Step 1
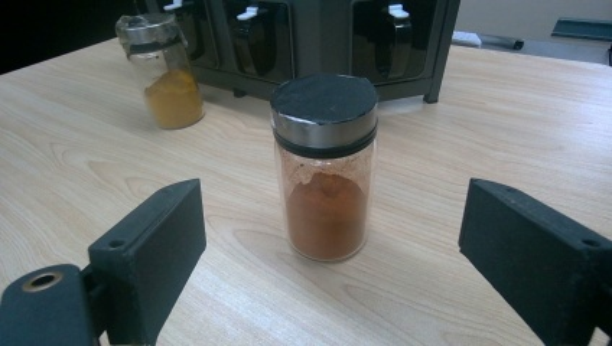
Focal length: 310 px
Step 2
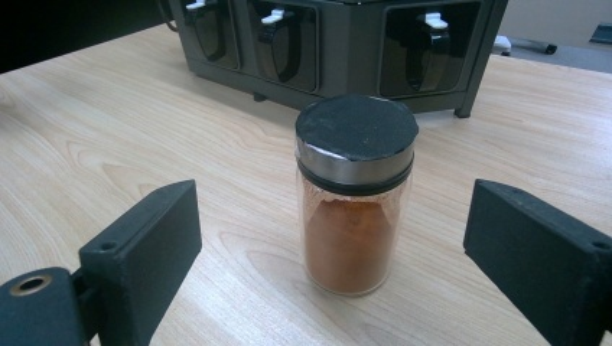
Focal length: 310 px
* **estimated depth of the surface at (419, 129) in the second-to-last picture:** 354 mm
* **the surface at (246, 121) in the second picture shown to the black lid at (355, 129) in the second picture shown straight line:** 252 mm
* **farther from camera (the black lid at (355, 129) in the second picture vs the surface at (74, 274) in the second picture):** the black lid at (355, 129) in the second picture
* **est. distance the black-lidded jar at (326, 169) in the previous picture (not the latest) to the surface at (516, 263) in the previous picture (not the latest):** 106 mm
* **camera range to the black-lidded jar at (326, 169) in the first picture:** 172 mm
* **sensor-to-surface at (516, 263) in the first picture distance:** 77 mm
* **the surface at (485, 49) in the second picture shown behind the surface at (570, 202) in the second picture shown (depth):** 40 mm
